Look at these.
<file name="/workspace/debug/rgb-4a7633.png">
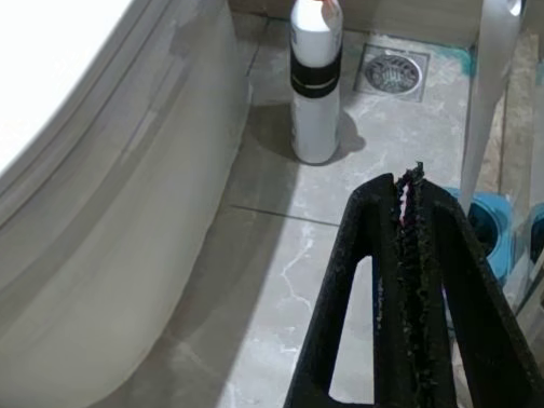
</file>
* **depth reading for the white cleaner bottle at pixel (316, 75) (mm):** 789
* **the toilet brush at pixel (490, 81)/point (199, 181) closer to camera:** toilet brush at pixel (490, 81)
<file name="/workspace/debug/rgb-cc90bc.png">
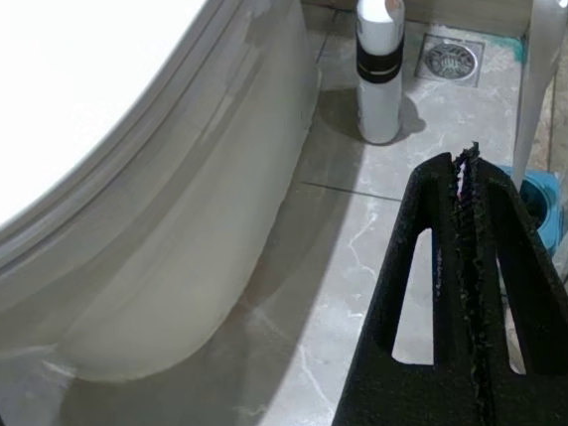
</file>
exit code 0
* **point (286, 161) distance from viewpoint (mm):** 849
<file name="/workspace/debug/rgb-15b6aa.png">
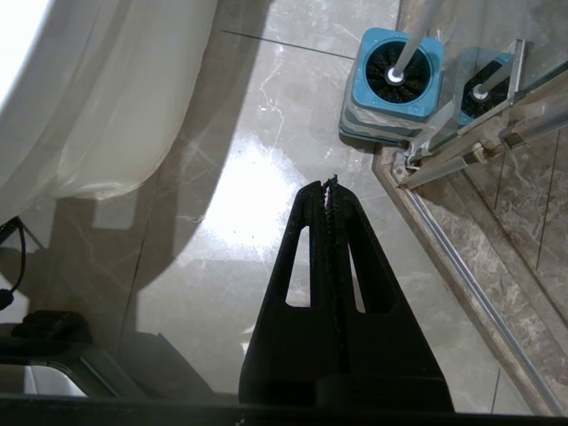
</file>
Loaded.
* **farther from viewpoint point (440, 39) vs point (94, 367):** point (440, 39)
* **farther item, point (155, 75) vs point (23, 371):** point (155, 75)
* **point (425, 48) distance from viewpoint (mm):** 449
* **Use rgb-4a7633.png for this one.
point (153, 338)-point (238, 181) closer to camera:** point (153, 338)
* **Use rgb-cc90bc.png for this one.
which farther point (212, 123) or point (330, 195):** point (330, 195)
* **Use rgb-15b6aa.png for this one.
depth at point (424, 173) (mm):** 463
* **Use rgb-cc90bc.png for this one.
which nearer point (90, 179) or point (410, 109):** point (90, 179)
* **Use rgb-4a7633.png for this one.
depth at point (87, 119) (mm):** 424
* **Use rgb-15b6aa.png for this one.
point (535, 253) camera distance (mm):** 568
